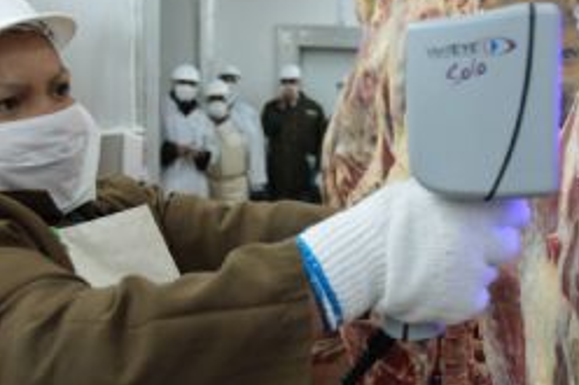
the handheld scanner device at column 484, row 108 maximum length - 11.0in.
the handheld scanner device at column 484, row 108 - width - 5.0in.
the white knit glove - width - 4.9in.
